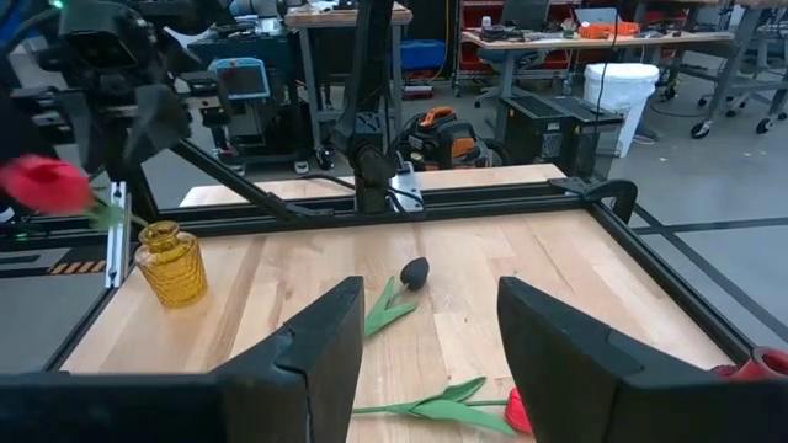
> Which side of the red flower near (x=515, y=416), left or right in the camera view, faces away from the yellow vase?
right
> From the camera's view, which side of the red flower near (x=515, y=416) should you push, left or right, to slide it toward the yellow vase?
right
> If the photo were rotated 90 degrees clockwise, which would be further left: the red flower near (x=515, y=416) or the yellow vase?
the red flower
